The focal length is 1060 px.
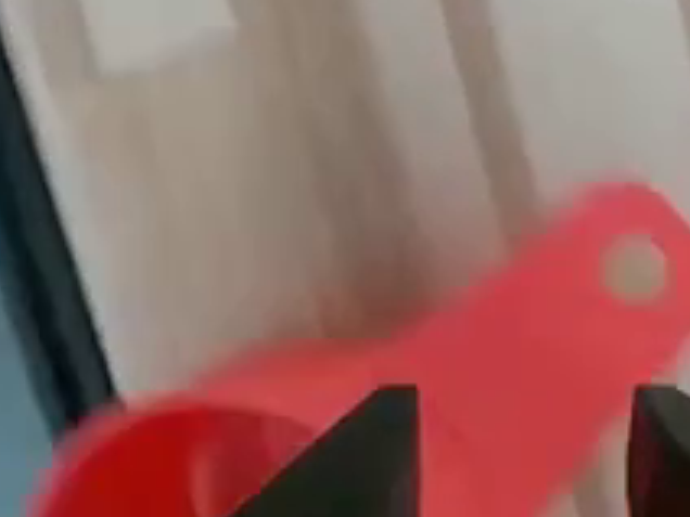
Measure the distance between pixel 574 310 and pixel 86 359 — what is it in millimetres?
133

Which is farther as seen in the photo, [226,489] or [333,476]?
[226,489]

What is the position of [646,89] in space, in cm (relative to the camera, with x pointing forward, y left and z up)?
(19.4, -5.7, 3.2)

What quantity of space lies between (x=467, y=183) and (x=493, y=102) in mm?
17

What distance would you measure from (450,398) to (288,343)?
0.260ft

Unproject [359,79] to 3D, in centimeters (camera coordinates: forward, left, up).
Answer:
(21.4, -0.3, 3.6)

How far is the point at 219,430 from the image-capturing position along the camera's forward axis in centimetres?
20.5

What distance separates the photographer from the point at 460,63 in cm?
20.6

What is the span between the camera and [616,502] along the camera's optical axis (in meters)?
0.21

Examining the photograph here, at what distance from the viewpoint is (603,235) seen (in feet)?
0.53

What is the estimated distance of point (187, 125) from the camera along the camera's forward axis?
0.23 metres

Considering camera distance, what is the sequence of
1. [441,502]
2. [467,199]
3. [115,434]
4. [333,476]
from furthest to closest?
[467,199]
[115,434]
[441,502]
[333,476]

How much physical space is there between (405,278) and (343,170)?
2.6cm

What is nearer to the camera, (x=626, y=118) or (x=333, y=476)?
(x=333, y=476)

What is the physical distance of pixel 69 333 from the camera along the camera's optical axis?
0.25 meters

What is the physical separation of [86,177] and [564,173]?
108 millimetres

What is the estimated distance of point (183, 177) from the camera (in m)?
0.23

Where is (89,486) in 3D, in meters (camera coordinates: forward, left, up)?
(0.193, 0.045, -0.041)

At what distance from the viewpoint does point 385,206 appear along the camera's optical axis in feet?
0.71

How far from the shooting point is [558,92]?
200mm

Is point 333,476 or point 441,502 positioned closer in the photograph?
point 333,476

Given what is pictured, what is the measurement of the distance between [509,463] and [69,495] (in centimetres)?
8.0

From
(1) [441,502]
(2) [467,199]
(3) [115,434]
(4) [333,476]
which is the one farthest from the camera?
(2) [467,199]
